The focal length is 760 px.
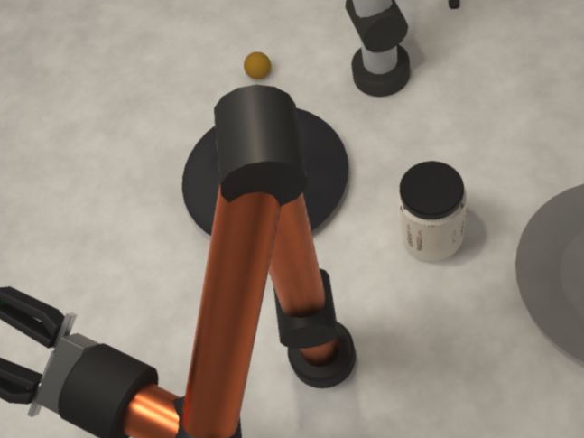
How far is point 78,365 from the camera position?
663 mm

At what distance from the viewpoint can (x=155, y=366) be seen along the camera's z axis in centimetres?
99.3

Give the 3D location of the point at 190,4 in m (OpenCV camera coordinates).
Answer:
(-0.173, -0.367, 1.309)

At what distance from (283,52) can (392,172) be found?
293 mm

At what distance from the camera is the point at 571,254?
97.0 centimetres

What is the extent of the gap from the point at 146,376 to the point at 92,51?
0.78 metres

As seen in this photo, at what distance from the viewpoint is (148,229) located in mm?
1098

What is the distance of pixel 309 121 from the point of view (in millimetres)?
1127

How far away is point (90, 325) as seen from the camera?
3.405ft

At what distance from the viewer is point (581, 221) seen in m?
0.99

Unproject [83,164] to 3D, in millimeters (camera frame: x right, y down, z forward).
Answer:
(-318, -83, 1175)

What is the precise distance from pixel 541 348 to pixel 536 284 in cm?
8.0

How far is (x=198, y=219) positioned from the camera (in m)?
1.07

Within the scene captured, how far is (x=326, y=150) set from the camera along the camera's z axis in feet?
3.61

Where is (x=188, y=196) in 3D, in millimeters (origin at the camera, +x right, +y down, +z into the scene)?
(-148, -32, 1093)

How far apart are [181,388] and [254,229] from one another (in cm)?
47.3

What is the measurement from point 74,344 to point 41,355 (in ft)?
1.25

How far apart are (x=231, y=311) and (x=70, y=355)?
183 millimetres
